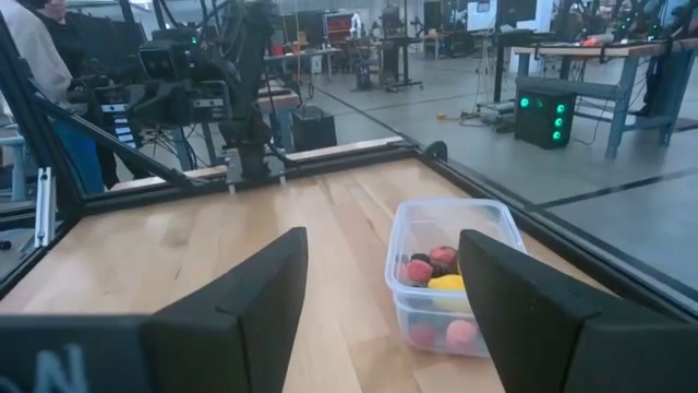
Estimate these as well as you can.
What's the camera depth reading for the produce @ (426, 270) in m? Answer in a sentence.
Answer:
From the viewpoint of this photo, the produce @ (426, 270) is 0.39 metres away.
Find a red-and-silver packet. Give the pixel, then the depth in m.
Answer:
I can't see the red-and-silver packet here.
What's the camera depth reading for the spot at pixel (658, 33) in m? Answer in a sentence.
Answer:
From where the picture was taken, the spot at pixel (658, 33) is about 2.81 metres away.
